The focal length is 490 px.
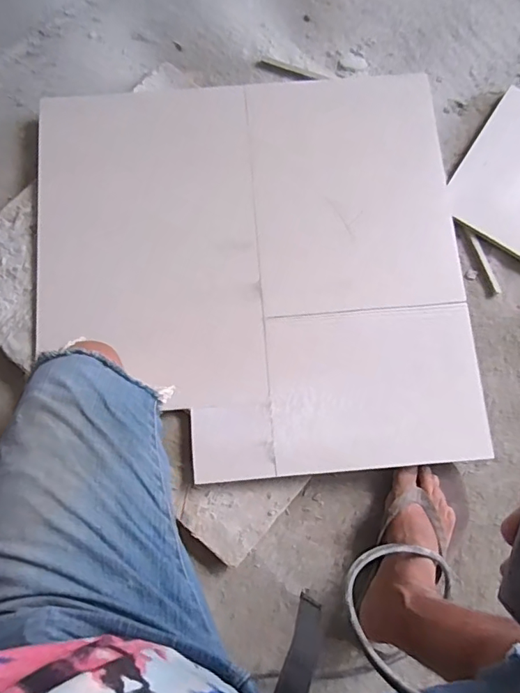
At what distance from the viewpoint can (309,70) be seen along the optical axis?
0.780m

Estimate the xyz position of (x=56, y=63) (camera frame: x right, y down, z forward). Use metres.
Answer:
(-0.325, -0.450, 0.776)

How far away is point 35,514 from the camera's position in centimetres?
42.9

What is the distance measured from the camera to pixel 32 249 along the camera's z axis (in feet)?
2.287

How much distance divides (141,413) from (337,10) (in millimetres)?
717

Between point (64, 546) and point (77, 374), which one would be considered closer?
point (64, 546)

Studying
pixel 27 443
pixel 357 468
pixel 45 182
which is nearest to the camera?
pixel 27 443

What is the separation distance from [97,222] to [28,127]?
203mm

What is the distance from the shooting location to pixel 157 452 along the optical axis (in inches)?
20.58

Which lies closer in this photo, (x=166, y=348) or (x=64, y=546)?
(x=64, y=546)

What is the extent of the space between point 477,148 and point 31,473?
745 mm

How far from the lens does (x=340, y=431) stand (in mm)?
647

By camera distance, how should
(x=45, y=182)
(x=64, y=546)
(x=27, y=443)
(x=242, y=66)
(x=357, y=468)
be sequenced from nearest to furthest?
(x=64, y=546)
(x=27, y=443)
(x=357, y=468)
(x=45, y=182)
(x=242, y=66)

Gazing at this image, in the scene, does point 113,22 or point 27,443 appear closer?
point 27,443

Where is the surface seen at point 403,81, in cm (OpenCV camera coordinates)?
(21.7, -40.1, 73.7)

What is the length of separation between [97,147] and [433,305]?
1.752 feet

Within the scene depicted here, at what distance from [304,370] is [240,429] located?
115 mm

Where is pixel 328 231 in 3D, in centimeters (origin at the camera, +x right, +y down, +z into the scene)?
(9.9, -16.6, 70.2)

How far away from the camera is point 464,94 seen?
0.776 meters

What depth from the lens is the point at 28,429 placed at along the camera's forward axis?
1.562 feet

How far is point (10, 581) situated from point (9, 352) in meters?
0.352

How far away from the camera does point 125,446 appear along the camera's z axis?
19.53 inches

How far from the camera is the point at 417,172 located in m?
0.720
